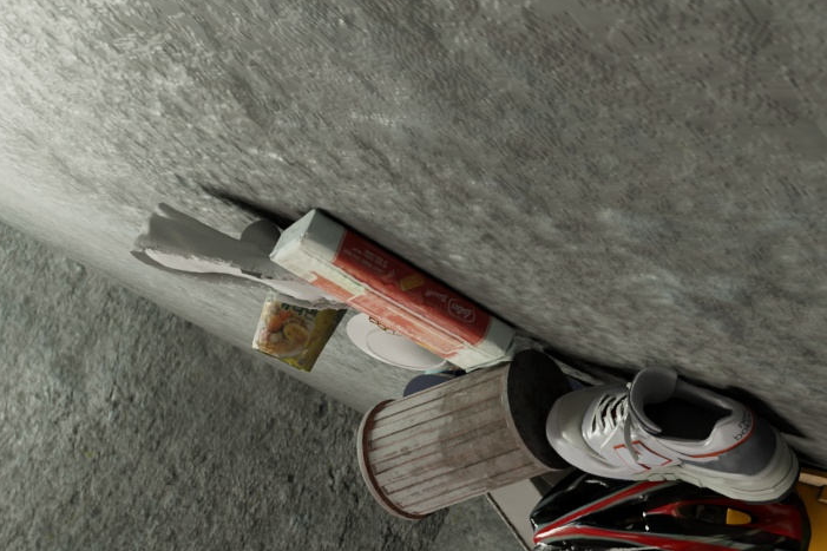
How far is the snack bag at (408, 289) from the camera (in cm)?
97.6
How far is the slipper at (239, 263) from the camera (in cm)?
104.9
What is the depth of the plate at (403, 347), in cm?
115.5
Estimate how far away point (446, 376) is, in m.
1.171
